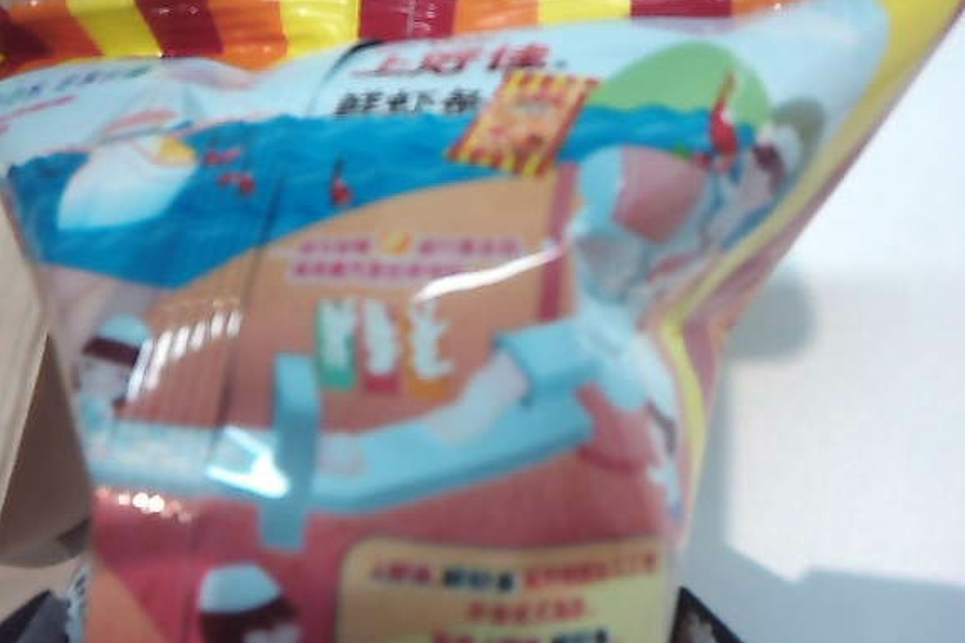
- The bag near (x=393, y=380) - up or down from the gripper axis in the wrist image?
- up
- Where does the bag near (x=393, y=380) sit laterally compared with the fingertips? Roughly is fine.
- right by 5 millimetres
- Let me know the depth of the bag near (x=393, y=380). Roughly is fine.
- 63 millimetres
